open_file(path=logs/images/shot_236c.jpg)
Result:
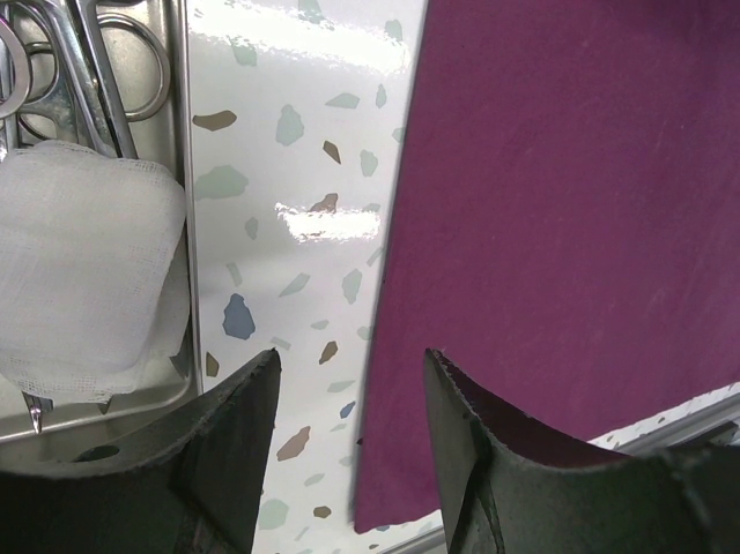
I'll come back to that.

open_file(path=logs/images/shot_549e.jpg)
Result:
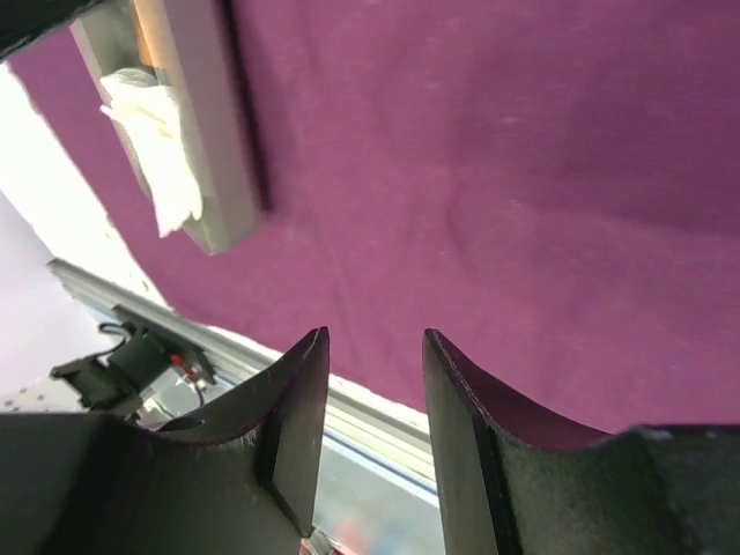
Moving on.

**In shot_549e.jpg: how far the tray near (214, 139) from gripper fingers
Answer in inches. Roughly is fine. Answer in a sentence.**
The tray near (214, 139) is 5 inches away.

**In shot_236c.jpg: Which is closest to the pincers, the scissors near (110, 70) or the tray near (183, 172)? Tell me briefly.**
Should be the tray.

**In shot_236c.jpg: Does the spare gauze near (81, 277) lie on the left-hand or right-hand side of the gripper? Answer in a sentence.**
It's left for the spare gauze near (81, 277).

